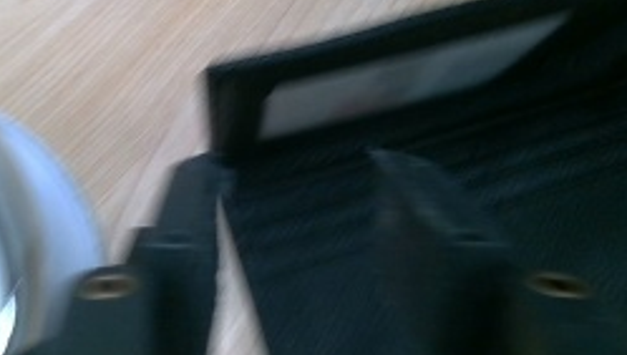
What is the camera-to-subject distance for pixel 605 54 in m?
0.184

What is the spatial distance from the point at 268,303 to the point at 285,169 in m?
0.048

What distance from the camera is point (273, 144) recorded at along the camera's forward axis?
186 millimetres

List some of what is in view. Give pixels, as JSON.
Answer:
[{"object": "clear card window", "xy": [409, 91]}]

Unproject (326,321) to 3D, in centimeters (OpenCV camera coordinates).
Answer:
(0.4, 4.8, 18.5)

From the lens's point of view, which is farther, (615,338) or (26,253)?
(26,253)

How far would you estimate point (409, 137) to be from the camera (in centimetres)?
20.2

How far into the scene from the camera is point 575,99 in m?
0.218

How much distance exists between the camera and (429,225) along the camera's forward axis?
0.270 ft

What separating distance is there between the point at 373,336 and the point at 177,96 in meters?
0.117

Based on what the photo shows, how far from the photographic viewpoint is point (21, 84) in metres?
0.208

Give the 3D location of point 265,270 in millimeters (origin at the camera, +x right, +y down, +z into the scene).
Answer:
(-17, 32, 188)

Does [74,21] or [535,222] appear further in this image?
[74,21]

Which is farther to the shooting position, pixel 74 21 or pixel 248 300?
pixel 74 21

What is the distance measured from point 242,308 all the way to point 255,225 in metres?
0.029

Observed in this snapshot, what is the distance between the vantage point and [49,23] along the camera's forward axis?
0.220 meters

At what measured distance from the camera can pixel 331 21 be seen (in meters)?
0.238
